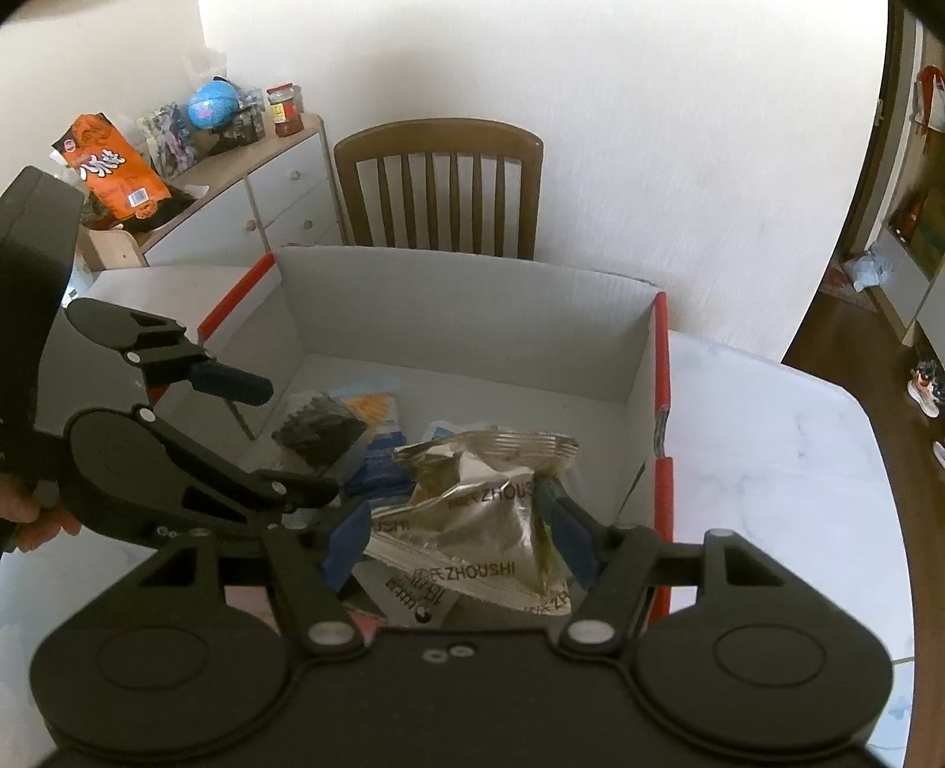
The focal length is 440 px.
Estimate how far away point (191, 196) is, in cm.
62.7
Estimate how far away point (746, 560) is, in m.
0.073
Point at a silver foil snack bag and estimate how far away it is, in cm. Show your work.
Pixel: (471, 531)
Edge pixels: (467, 595), (476, 431)
Apparent size = √((476 - 467)² + (595 - 431)²) = 164 px
True size ≈ 7.1 cm
Distance = focal length × true size / apparent size = 440 × 7.1 / 164 = 19.0 cm
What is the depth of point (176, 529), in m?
0.116
